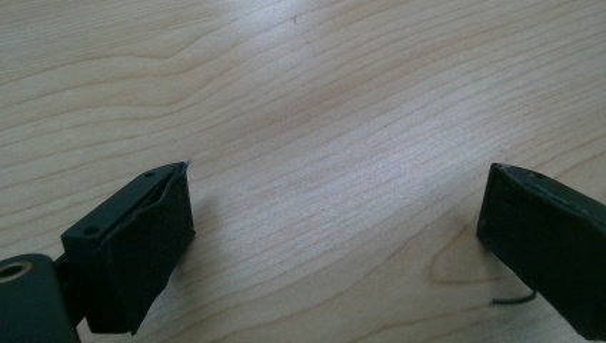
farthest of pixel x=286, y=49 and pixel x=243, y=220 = pixel x=286, y=49
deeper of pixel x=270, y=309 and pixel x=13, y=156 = pixel x=13, y=156
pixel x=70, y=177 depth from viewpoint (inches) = 4.2
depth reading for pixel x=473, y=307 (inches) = 3.5
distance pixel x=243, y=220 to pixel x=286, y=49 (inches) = 3.0
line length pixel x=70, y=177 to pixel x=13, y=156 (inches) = 1.0
